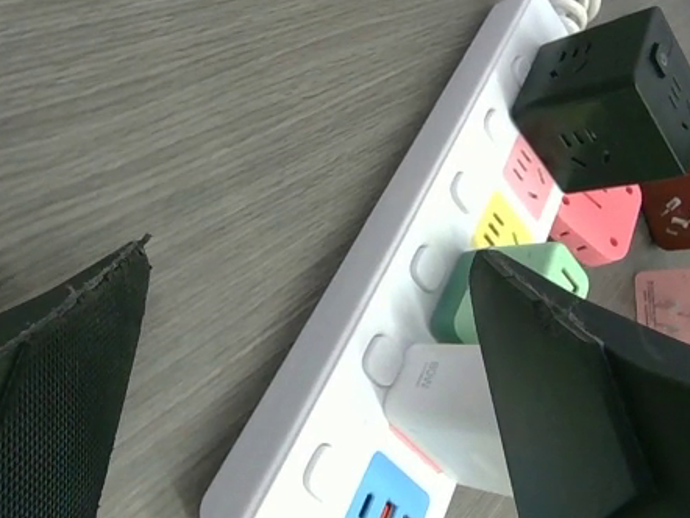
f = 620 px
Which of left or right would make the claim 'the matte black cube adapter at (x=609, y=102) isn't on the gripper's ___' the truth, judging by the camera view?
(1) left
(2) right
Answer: (1) left
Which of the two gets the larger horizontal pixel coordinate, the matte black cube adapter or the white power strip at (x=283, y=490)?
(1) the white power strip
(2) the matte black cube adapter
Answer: (2) the matte black cube adapter
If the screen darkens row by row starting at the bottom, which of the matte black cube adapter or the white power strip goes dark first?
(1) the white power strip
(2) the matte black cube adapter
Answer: (1) the white power strip
